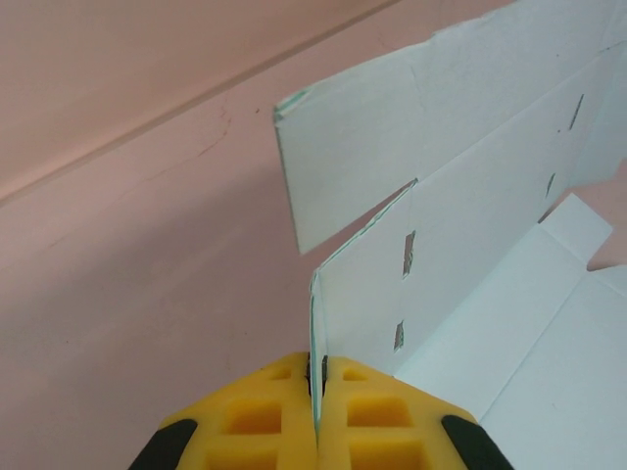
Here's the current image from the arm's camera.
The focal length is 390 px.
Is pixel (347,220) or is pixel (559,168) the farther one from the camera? pixel (559,168)
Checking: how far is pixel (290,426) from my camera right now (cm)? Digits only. 6
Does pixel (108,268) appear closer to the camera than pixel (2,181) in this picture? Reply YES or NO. YES
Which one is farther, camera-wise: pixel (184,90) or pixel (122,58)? pixel (184,90)
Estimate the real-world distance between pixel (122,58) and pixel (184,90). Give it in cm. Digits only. 7
